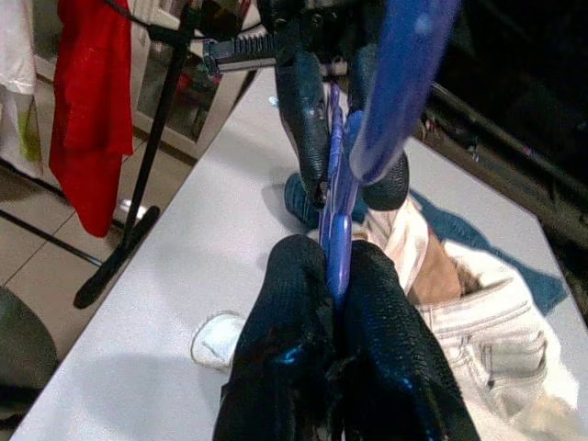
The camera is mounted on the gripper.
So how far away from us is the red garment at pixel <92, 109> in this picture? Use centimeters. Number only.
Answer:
69.7
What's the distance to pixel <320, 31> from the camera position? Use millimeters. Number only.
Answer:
162
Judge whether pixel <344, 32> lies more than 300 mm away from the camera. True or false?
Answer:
false
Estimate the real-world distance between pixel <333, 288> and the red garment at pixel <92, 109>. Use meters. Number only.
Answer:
0.758
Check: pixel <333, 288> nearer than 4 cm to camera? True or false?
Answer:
false
